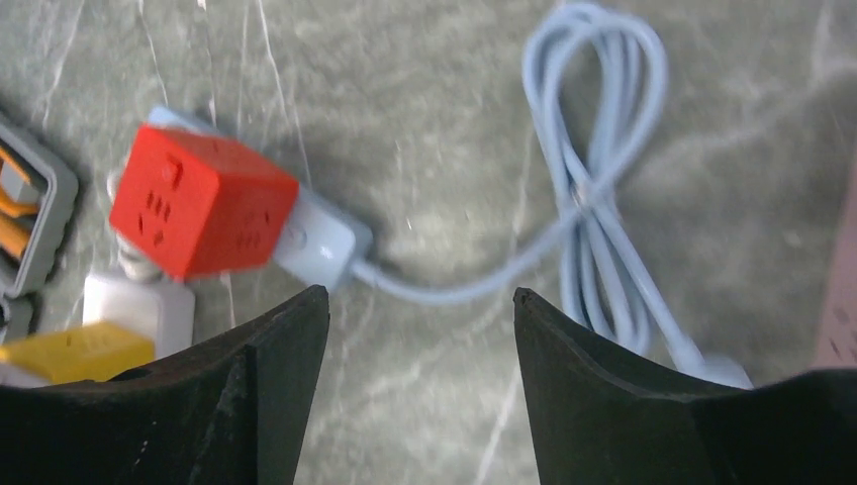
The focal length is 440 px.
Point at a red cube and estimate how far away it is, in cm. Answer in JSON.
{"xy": [203, 202], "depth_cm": 20.1}
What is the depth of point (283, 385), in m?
0.105
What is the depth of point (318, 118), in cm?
27.8
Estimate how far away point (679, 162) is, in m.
0.214
